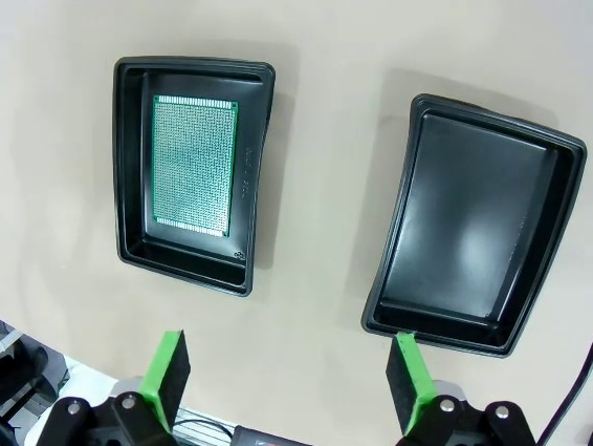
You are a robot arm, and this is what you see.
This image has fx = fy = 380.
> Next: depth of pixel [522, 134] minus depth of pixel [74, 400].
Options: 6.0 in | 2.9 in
6.0 in
